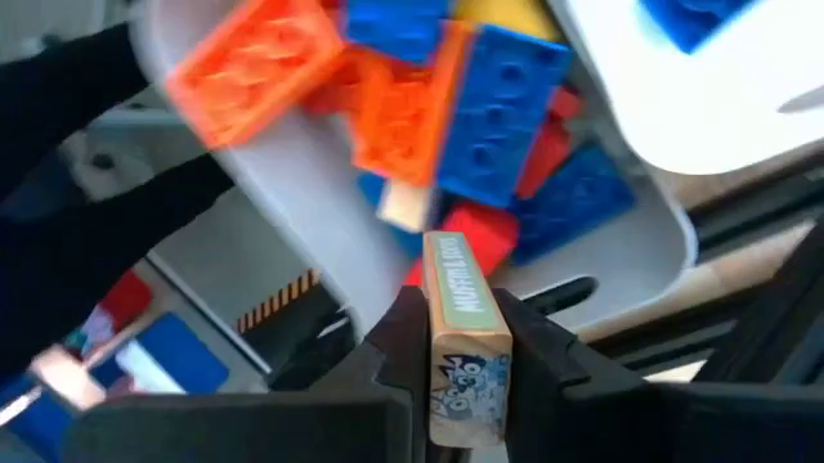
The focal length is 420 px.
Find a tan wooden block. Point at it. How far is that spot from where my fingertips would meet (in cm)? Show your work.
Where the fingertips would meet: pixel (461, 306), depth: about 10.9 cm
Tan wooden block: pixel (466, 373), depth: about 8.1 cm
Forward = object depth - fingertip depth = 8.1 - 10.9 = -2.8 cm
Right of the fingertips: about -0.2 cm
Down from the fingertips: about 0.8 cm
Distance = sqrt(forward^2 + right^2 + down^2) = sqrt((-2.8)^2 + (-0.2)^2 + 0.8^2) = 2.9 cm
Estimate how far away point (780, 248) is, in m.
0.191
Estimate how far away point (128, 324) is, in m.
1.843
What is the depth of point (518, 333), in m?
0.081
